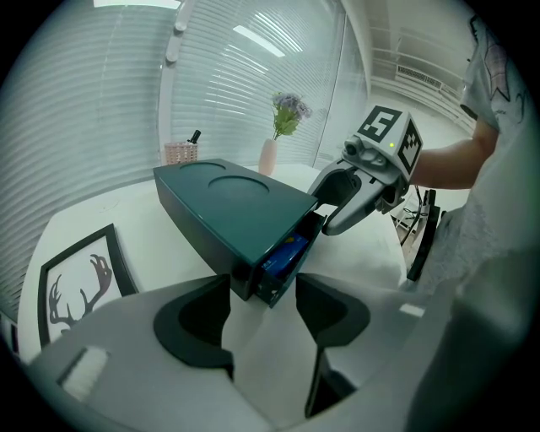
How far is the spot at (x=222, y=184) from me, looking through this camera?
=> About 164mm from the camera.
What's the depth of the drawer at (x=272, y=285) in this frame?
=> It's about 102mm away.
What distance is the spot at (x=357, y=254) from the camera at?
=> Its depth is about 199mm.
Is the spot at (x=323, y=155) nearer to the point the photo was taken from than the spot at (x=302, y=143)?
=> no
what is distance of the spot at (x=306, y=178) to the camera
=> About 552mm.
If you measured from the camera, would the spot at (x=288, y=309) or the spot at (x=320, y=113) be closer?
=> The spot at (x=288, y=309), I think.
